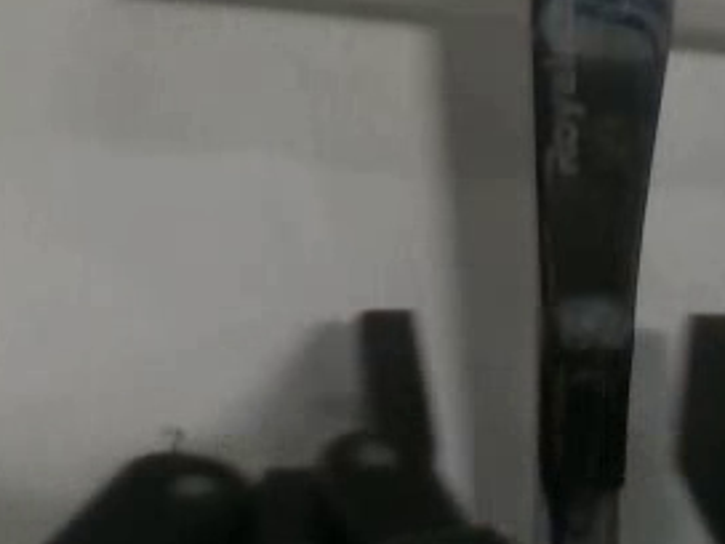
> how far is the spot at pixel <713, 273> from the spot at pixel <414, 54> in real life
(Unit: centimeters) Use a full sentence.
The actual distance between the spot at pixel <414, 54> and the spot at pixel <713, 273> is close to 5.0 centimetres.
> Depth to the spot at pixel <414, 54>, please. (Unit: centimeters) Use a full sentence.
The camera sees the spot at pixel <414, 54> at a depth of 21.6 centimetres.
> Give the depth of the spot at pixel <115, 532> relative to the camera. (Unit: centimeters) Use a full sentence.
The spot at pixel <115, 532> lies at roughly 12.7 centimetres from the camera.
> what is distance of the spot at pixel <142, 321> to the camera
(Unit: centimeters) Tell me briefly.
The spot at pixel <142, 321> sits 20.9 centimetres from the camera.
> Roughly how far is the spot at pixel <142, 321> from the spot at pixel <526, 28> in the actual scene? (Unit: centimeters) Use a full sentence.
Taking depth into account, the spot at pixel <142, 321> and the spot at pixel <526, 28> are 6.5 centimetres apart.
> Estimate the real-world distance between the spot at pixel <139, 188> and the spot at pixel <115, 532>. (Unit: centimeters) Use a full sentence.
The actual distance between the spot at pixel <139, 188> and the spot at pixel <115, 532> is close to 8.8 centimetres.
